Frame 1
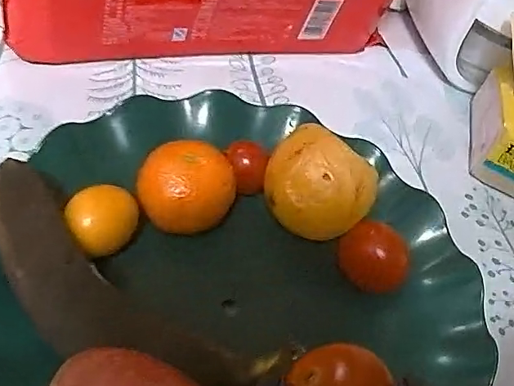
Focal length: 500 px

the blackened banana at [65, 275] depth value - 6.6 inches
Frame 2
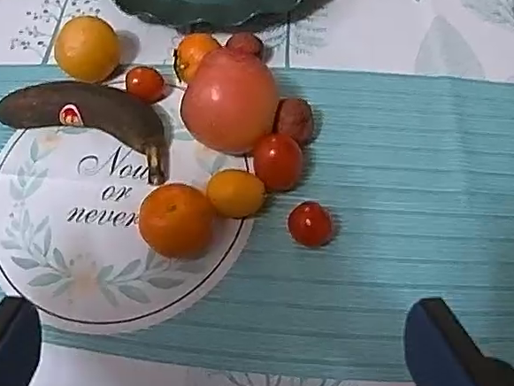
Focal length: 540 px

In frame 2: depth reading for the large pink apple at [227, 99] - 13.3 inches
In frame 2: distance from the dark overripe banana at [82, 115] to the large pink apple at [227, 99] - 4.5 inches
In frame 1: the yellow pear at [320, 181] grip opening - 2.1 inches
